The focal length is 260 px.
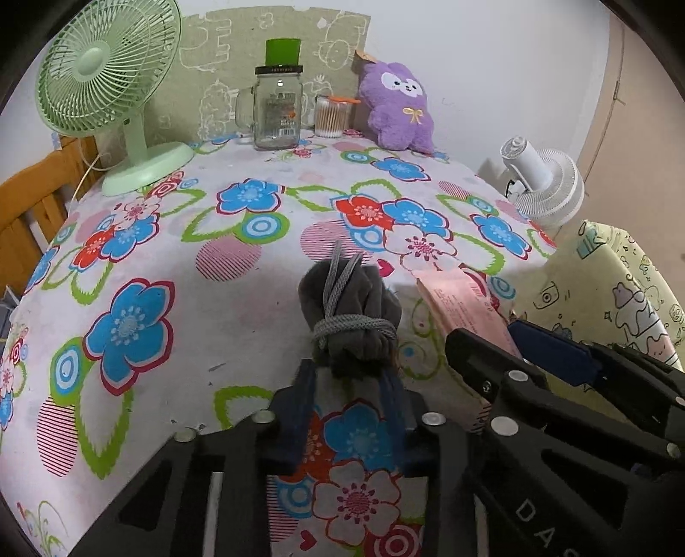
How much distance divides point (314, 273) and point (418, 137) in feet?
1.365

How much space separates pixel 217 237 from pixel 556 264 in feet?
0.839

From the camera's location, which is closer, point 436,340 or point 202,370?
point 202,370

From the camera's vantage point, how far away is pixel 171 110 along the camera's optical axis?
32.0 cm

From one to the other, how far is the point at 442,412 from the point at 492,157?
84.9 cm

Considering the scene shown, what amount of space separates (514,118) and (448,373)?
869 mm

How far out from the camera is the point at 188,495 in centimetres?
4.2

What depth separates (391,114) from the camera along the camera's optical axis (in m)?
0.374

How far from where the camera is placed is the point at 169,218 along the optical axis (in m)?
0.218

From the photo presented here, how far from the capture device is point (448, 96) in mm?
475

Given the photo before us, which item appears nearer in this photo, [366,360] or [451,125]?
[366,360]

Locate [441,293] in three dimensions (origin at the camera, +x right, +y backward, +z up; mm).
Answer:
(54, -141, 3)

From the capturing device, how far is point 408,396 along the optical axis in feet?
0.281

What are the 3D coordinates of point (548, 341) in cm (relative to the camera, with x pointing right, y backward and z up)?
(9.9, -9.9, -2.0)

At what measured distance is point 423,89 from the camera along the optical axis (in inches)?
15.41

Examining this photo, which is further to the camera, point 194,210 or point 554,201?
point 554,201

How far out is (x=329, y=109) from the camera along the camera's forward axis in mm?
376
